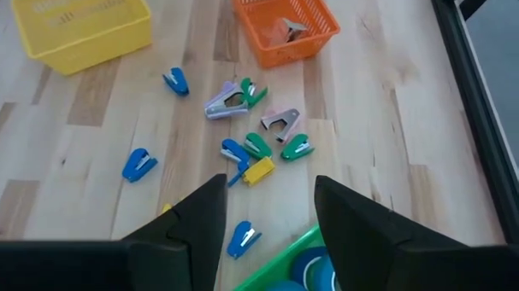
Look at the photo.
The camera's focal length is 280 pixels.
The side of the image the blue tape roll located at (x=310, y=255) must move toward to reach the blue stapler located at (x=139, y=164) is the left.
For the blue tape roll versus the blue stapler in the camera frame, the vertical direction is down.
